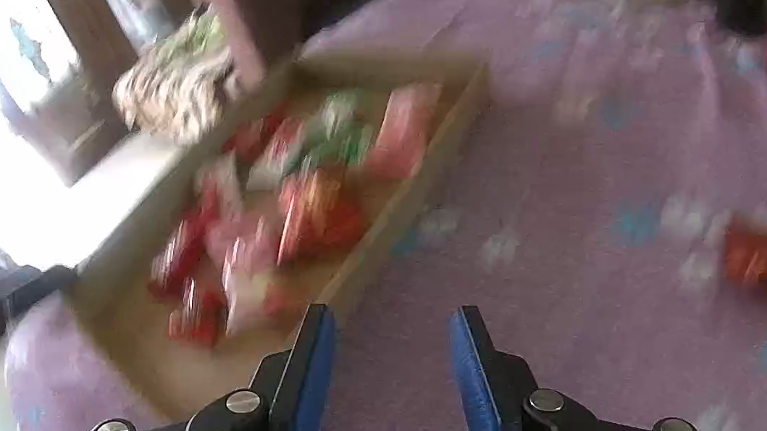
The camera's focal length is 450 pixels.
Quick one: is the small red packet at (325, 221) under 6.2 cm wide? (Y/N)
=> Y.
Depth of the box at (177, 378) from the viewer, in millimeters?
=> ~227 mm.
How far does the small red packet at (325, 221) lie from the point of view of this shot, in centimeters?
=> ~26 cm.
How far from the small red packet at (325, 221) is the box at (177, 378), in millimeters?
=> ~131 mm.
